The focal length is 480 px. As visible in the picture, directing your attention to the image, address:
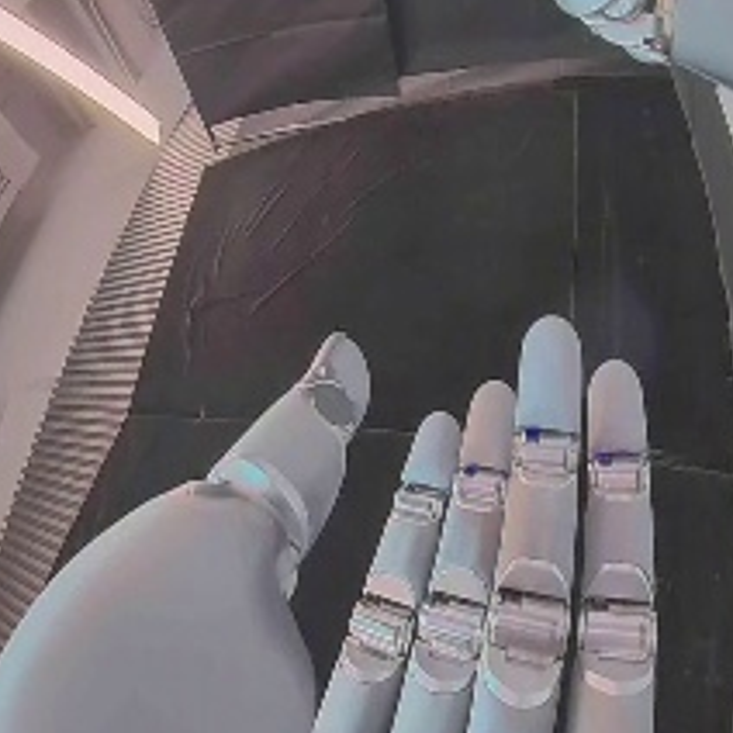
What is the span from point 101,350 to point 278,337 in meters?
0.77

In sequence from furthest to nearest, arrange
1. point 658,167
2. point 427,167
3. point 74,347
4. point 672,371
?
point 74,347 → point 427,167 → point 658,167 → point 672,371

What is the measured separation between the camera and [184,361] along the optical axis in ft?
3.91

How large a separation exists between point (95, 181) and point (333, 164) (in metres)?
1.40

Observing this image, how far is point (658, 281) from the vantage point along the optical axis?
73.2 centimetres

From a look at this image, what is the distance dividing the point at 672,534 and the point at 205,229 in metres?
1.33

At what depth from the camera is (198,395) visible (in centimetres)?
111.3

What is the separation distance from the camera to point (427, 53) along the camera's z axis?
1.25 metres

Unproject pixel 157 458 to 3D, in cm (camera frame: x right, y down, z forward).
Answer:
(-51.6, 16.7, 108.1)

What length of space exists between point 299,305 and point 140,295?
69.1cm

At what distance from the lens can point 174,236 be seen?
4.867ft

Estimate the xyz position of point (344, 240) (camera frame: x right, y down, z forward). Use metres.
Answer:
(-0.048, -0.236, 1.106)

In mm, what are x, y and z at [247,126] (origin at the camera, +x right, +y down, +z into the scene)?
(-376, -667, 1539)

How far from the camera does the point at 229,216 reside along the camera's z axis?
136.9 cm

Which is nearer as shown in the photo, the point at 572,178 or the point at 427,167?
the point at 572,178

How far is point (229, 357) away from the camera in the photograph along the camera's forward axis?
1.12 metres

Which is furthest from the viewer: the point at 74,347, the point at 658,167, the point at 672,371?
the point at 74,347

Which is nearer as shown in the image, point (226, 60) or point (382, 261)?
point (382, 261)

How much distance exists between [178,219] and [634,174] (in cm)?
131.9

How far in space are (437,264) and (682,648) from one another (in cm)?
68.6

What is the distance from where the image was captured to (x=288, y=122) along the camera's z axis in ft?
4.71

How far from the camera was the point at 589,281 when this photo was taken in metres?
0.79

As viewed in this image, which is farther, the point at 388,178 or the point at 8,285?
the point at 8,285
